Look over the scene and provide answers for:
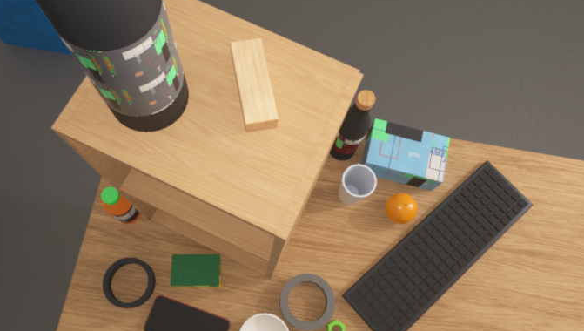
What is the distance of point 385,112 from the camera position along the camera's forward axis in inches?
72.37

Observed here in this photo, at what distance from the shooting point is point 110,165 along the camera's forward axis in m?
0.628

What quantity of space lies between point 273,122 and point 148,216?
1.612 ft

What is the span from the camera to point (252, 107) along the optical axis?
484 millimetres

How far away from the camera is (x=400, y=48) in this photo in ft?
6.371

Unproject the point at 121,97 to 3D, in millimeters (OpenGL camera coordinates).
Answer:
(-157, 62, -416)

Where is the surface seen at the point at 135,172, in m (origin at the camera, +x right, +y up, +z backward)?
(-0.245, -0.012, -0.702)

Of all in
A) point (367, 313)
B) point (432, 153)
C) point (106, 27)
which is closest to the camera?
point (106, 27)

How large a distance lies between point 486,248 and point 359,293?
0.912 feet

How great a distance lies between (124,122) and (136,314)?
51.3 centimetres

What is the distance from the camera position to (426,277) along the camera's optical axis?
90.4cm

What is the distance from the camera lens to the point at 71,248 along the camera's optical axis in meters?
1.568

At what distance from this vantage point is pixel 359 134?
2.804 ft

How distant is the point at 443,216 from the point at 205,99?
0.623 metres

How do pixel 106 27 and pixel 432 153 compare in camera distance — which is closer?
pixel 106 27

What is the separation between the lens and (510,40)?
1.996m

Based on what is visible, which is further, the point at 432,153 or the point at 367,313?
the point at 432,153
